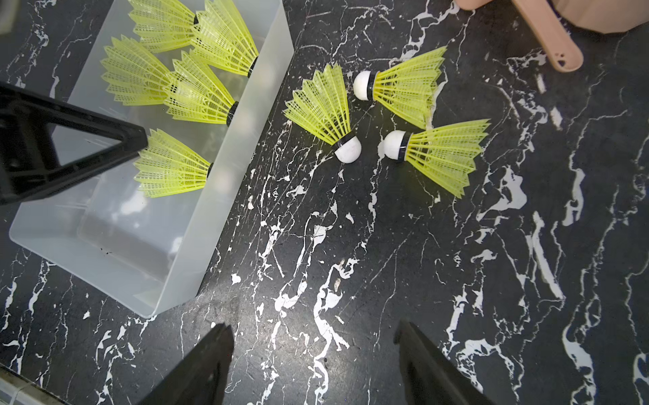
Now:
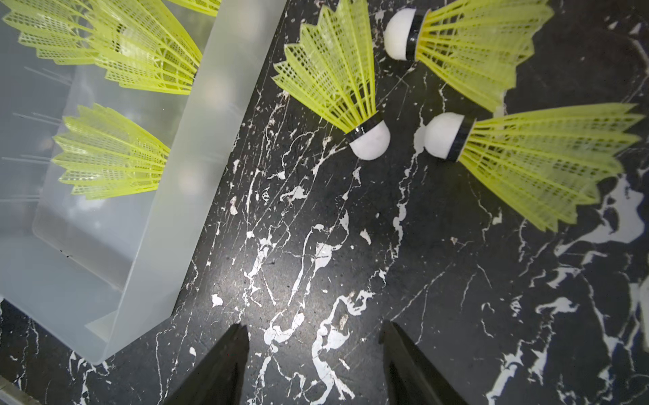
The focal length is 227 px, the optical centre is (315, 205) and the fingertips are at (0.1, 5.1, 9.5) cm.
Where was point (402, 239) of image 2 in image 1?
[375, 218]
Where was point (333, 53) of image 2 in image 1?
[322, 95]
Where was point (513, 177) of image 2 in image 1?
[435, 164]
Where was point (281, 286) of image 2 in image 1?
[288, 261]
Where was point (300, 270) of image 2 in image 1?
[302, 247]
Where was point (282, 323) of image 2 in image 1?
[289, 291]
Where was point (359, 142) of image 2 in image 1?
[340, 149]
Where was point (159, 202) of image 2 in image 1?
[204, 194]
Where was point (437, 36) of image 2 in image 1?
[383, 85]
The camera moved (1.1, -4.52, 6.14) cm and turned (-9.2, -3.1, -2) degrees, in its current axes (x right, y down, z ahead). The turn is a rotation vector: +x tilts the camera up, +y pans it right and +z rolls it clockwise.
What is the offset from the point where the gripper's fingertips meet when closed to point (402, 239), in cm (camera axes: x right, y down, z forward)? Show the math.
In image 1: (375, 218)
Lens distortion: small
Corrected for the turn = (375, 218) rotated by (9.2, 3.1, 2) degrees = (389, 184)
Shift in y = 184 - 239 = -55 px
Pixels from centre = 184 - 205 = -21 px
Depth = (focal length × move down - pixels from centre × move ahead) / shift = (227 × (-4.52) - (-21) × 6.14) / (-55) = (-1026.04 - (-128.94)) / (-55) = -897.1 / (-55) = 16.3 cm
Right of the camera ≈ 6.3 cm
Down from the camera ≈ 2.3 cm
Offset = (right, down, depth) - fingertips = (6.3, 2.3, 16.3) - (0.1, 5.1, 9.5) = (6.2, -2.8, 6.8) cm
Is that point where the fingertips would close? no
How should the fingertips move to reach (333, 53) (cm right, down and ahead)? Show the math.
In image 1: (322, 95)
Lens distortion: small
Corrected for the turn = (322, 95) rotated by (9.2, 3.1, 2) degrees = (341, 46)
Shift in x = 341 - 333 = 8 px, too small to triangulate
Estimated depth ≈ 12.0 cm
Right of the camera ≈ 1.0 cm
Down from the camera ≈ -7.5 cm
Offset = (right, down, depth) - fingertips = (1.0, -7.5, 12.0) - (0.1, 5.1, 9.5) = (0.9, -12.6, 2.5) cm
Is that point where the fingertips would close? no
